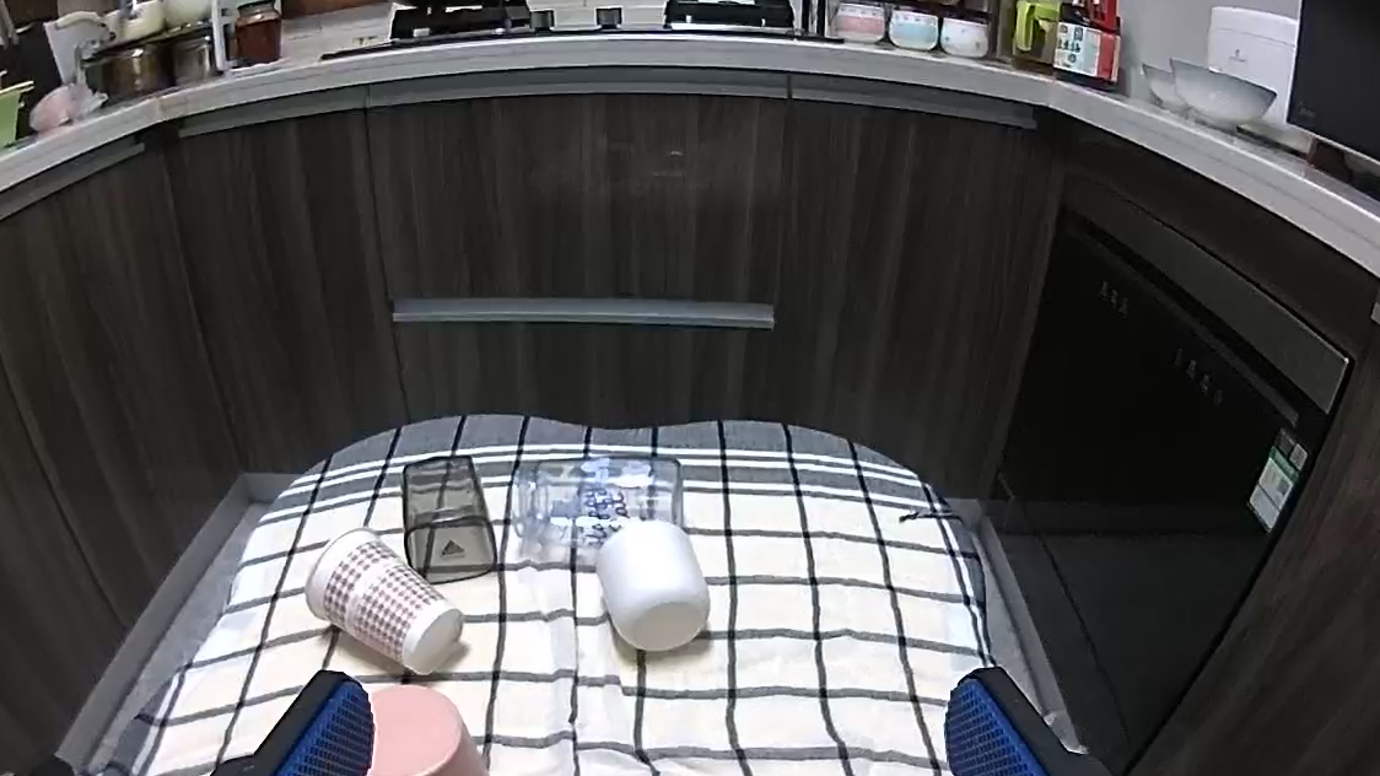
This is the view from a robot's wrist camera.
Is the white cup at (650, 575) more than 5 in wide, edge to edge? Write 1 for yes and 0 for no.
0
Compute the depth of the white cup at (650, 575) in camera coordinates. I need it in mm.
Approximately 474 mm
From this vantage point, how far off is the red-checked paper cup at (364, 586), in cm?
Approximately 45.4 cm
